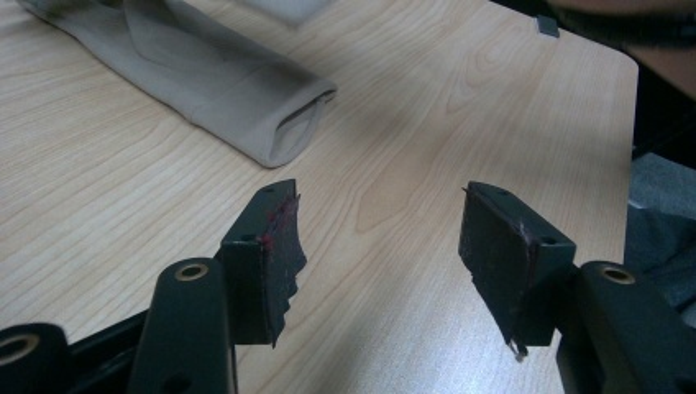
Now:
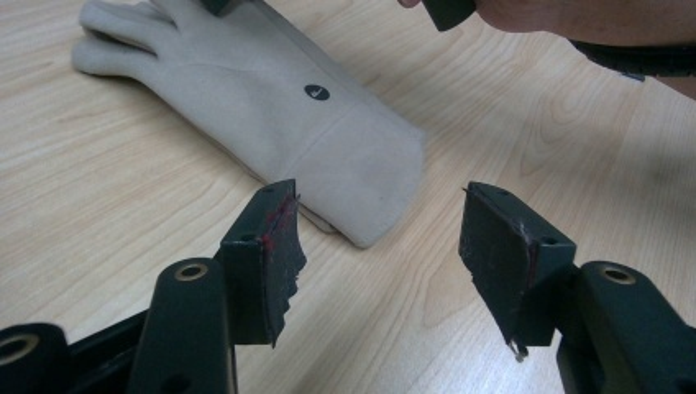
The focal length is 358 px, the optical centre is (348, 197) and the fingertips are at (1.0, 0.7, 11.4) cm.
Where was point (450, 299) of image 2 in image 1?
[381, 209]
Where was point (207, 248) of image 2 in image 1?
[151, 179]
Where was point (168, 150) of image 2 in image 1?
[109, 101]
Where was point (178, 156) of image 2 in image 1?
[119, 106]
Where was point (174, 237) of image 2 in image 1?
[118, 171]
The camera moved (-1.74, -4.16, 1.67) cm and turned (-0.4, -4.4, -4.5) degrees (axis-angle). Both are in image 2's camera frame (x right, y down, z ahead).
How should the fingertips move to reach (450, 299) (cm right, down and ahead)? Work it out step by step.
Match in image 1: (381, 209)
Lens distortion: small
With the camera's turn undone = (381, 209) rotated by (0.4, 4.4, 4.5) degrees = (408, 210)
Disparity in y = 210 - 299 = -89 px
Pixels from centre = 210 - 197 = 13 px
Depth = (focal length * move down - pixels from centre * move ahead) / disparity = (358 * (-4.16) - 13 * 1.67) / (-89) = (-1489.28 - 21.71) / (-89) = -1510.99 / (-89) = 17.0 cm
Right of the camera = (x - centre x) * depth / focal length = (450 - 348) * 17.0 / 358 = 4.8 cm
Down from the camera = (y - centre y) * depth / focal length = (299 - 197) * 17.0 / 358 = 4.8 cm
Offset = (right, down, depth) - fingertips = (4.8, 4.8, 17.0) - (1.0, 0.7, 11.4) = (3.8, 4.1, 5.6) cm
Would closing now pinch that exact spot? no
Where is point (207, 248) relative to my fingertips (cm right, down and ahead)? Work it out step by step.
Match in image 1: (151, 179)
Lens distortion: small
With the camera's turn undone = (151, 179) rotated by (0.4, 4.4, 4.5) degrees = (187, 163)
Disparity in y = 163 - 248 = -85 px
Pixels from centre = 163 - 197 = -34 px
Depth = (focal length * move down - pixels from centre * move ahead) / disparity = (358 * (-4.16) - (-34) * 1.67) / (-85) = (-1489.28 - (-56.78)) / (-85) = -1432.5 / (-85) = 16.9 cm
Right of the camera = (x - centre x) * depth / focal length = (207 - 348) * 16.9 / 358 = -6.7 cm
Down from the camera = (y - centre y) * depth / focal length = (248 - 197) * 16.9 / 358 = 2.4 cm
Offset = (right, down, depth) - fingertips = (-6.7, 2.4, 16.9) - (1.0, 0.7, 11.4) = (-7.7, 1.7, 5.5) cm
Would closing now pinch that exact spot? no
